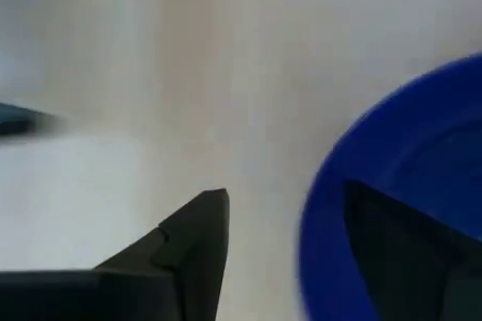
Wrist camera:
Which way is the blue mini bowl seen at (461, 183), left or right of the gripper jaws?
right

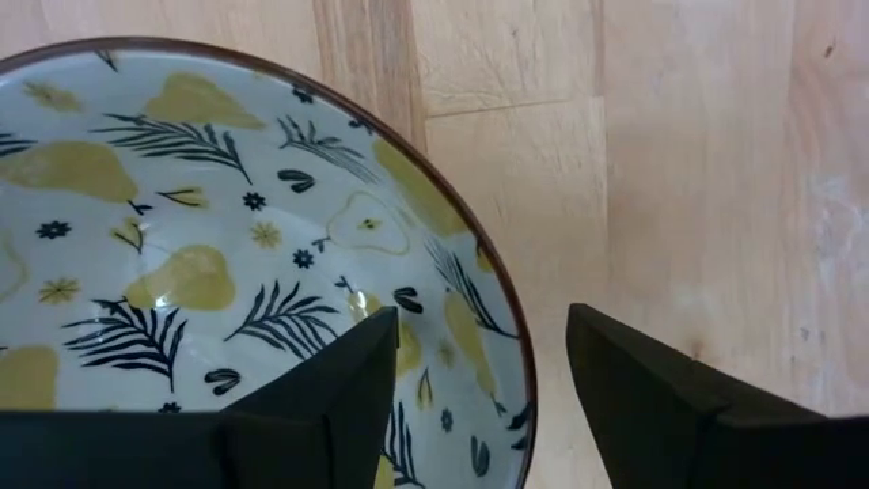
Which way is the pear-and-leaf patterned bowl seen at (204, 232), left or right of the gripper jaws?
left

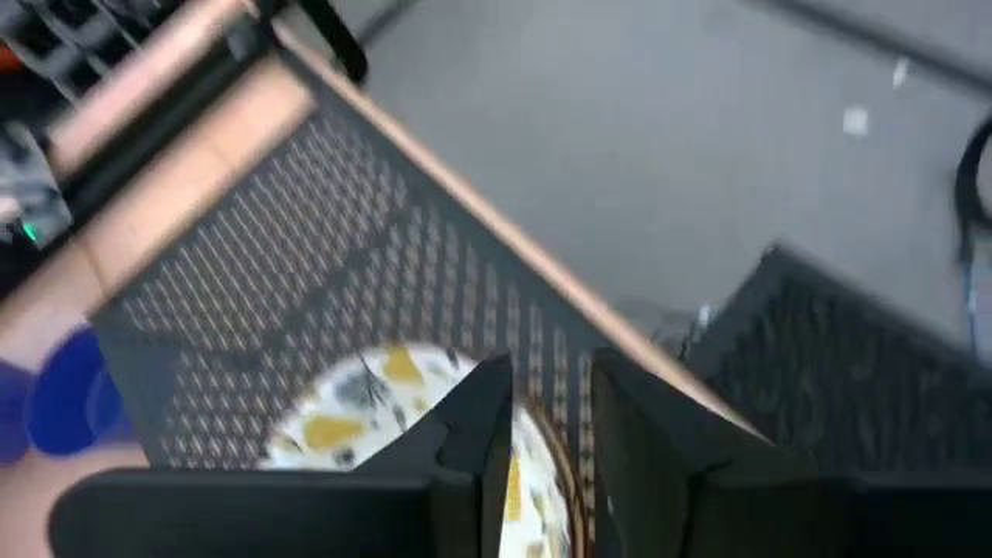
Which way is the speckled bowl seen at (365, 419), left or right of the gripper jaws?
left

